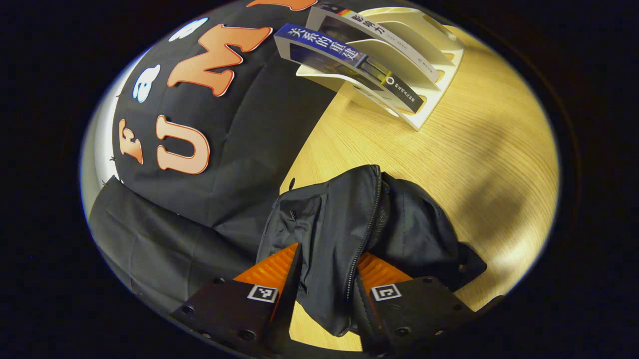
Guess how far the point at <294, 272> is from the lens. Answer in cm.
Roughly 8.9 cm.
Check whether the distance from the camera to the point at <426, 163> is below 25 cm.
yes
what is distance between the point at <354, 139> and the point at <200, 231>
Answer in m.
Straight line: 1.074 m.
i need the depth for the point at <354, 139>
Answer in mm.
Maybe 344 mm.
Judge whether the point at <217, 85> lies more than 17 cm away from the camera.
yes
